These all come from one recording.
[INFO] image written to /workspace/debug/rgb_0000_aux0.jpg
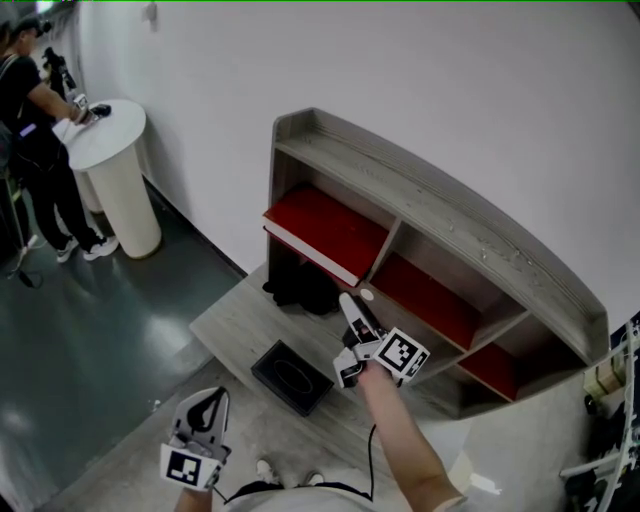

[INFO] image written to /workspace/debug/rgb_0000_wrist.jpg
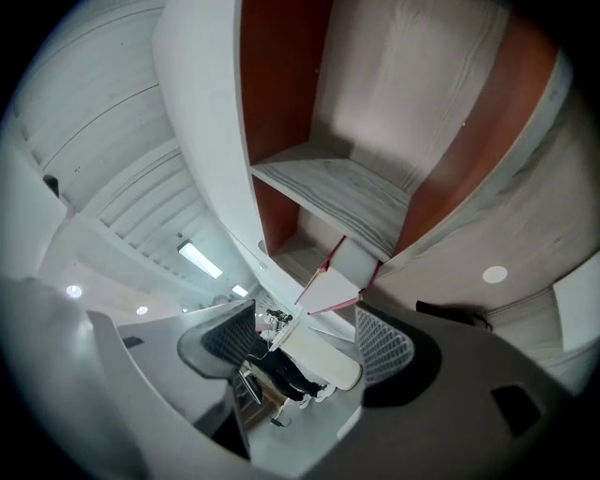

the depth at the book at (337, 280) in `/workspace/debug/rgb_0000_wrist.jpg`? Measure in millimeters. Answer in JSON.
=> {"estimate_mm": 140}
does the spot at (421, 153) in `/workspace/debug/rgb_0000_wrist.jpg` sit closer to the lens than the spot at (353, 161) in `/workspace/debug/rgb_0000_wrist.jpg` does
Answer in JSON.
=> {"estimate": true}
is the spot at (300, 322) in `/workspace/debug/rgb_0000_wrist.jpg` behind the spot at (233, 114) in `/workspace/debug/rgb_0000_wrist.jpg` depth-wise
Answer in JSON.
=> {"estimate": true}
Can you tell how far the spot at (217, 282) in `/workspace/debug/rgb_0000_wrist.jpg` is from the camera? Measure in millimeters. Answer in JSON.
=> {"estimate_mm": 3426}
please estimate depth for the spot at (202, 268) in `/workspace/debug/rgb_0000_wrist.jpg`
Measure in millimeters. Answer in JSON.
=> {"estimate_mm": 2053}
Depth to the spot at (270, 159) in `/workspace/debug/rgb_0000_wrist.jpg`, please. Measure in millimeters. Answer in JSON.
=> {"estimate_mm": 190}
